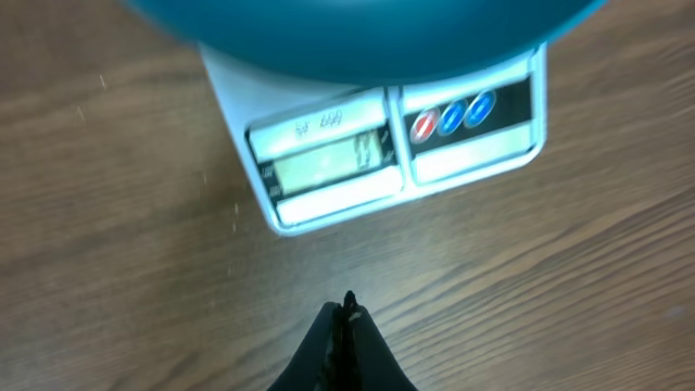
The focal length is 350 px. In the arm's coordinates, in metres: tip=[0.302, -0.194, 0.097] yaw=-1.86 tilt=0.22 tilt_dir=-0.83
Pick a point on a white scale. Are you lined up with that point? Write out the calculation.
White scale: at (351, 150)
Spot straight below the gripper: (327, 213)
Offset right in the image: about 0.011 m
Offset up in the image: about 0.033 m
Image right, in the arm's axes = (cos(yaw), sin(yaw)) = (cos(-1.86), sin(-1.86)) = (-0.285, -0.958)
Image up, in the arm's axes = (-sin(yaw), cos(yaw)) = (0.958, -0.285)
Move = offset right * image right + offset up * image up = 0.011 * (-0.285, -0.958) + 0.033 * (0.958, -0.285) = (0.028, -0.020) m
New position = tip + move = (0.302, -0.194) + (0.028, -0.020) = (0.330, -0.214) m
Length of the move = sqrt(0.028^2 + (-0.020)^2) = 0.034 m
Lined up (within 0.02 m)? 0.034 >= 0.02, so no
